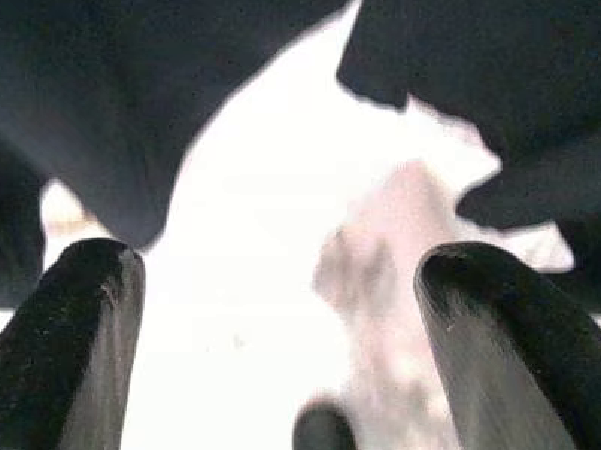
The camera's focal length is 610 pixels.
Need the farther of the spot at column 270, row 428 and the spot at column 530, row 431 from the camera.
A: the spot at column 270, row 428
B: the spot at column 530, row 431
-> A
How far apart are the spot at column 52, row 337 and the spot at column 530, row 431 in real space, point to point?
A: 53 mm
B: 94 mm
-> A
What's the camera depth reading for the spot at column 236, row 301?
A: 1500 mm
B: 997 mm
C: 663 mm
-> C
